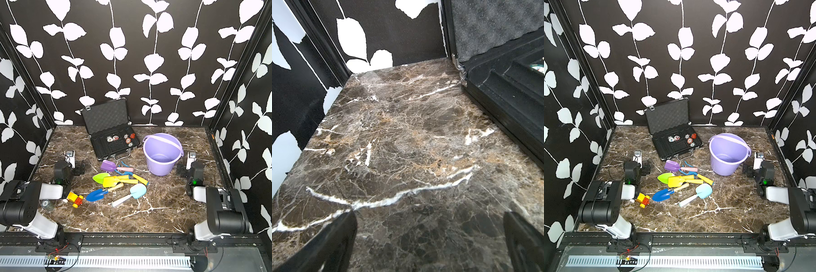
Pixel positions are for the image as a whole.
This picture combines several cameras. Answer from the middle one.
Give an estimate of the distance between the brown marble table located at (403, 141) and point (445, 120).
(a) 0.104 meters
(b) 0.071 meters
b
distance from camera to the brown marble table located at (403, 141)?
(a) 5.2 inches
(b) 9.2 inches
b
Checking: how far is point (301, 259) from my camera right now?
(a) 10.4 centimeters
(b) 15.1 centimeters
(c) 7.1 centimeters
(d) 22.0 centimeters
c
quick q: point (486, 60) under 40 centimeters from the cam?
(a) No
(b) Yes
b
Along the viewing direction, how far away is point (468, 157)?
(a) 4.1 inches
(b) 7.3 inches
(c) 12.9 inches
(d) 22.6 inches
b
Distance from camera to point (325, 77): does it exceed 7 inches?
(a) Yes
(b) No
a
